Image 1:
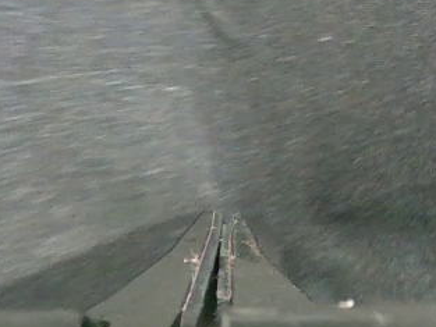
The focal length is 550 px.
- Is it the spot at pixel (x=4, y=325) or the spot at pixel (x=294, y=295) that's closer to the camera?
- The spot at pixel (x=4, y=325)
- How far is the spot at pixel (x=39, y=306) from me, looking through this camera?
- Approximately 0.146 m
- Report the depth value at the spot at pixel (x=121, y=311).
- Approximately 0.081 m
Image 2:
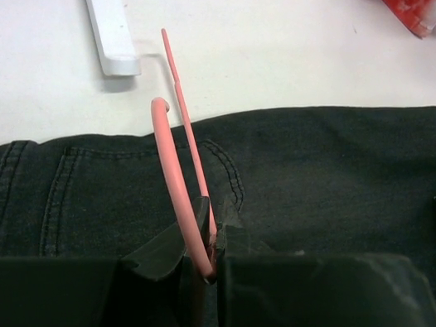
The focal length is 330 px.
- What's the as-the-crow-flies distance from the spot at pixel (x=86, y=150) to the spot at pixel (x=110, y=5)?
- Approximately 0.150 m
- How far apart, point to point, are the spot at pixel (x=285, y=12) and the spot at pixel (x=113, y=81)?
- Approximately 0.237 m
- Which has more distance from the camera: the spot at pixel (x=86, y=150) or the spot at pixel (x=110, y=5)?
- The spot at pixel (x=110, y=5)
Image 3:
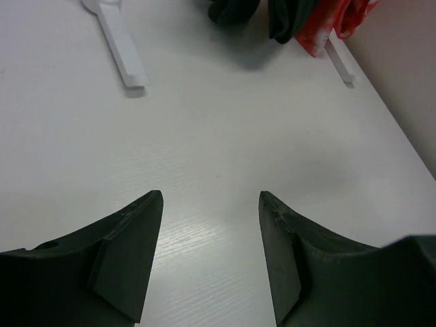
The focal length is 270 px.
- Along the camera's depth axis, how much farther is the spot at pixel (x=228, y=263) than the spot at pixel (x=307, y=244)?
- Approximately 0.259 m
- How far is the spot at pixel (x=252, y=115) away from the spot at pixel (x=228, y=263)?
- Approximately 0.246 m
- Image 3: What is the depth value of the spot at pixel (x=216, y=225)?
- Approximately 0.346 m
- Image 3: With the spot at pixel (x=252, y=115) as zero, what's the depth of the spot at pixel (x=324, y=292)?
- Approximately -0.395 m
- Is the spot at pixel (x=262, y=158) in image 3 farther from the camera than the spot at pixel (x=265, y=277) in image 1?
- Yes
